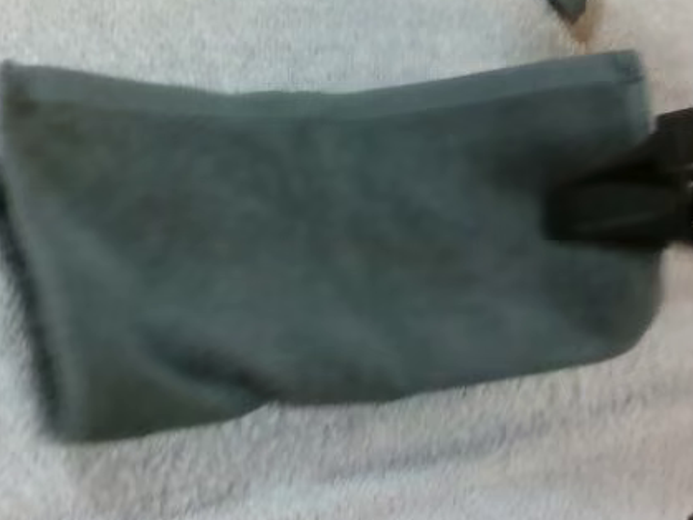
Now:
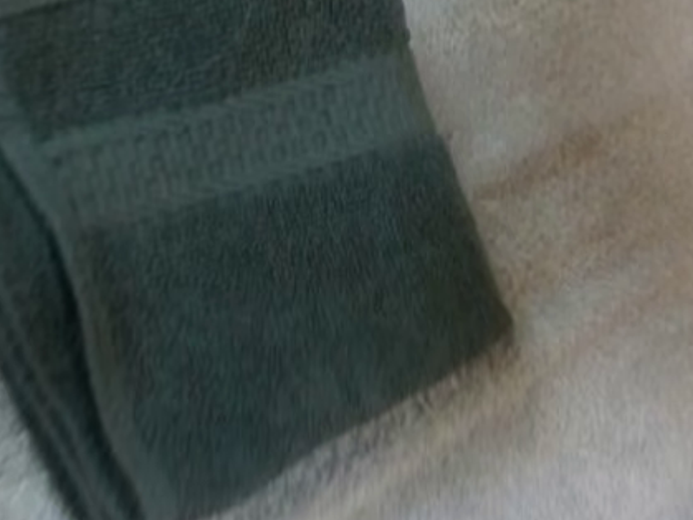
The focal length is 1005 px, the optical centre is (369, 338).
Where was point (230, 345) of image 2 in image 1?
[424, 334]
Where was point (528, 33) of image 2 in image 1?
hidden
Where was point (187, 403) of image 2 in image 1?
[397, 358]
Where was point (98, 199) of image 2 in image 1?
[364, 238]
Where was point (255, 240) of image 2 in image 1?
[444, 281]
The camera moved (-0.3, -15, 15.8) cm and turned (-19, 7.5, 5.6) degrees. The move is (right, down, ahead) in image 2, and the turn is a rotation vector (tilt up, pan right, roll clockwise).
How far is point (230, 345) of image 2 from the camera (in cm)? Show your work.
Match in image 1: (424, 334)
Lens distortion: small
With the camera's turn undone = (424, 334) rotated by (19, -7.5, -5.6) degrees = (273, -12)
Parallax in y = -12 - 345 = -357 px
Pixels from centre = -12 - 338 = -350 px
Depth = (focal length * move down - pixels from centre * move ahead) / parallax = (1005 * (-15) - (-350) * 15.8) / (-357) = (-15075 - (-5530)) / (-357) = -9545 / (-357) = 26.7 cm
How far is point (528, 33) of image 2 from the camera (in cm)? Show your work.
Match in image 1: hidden, so can't triangulate
Estimated depth: about 34.0 cm
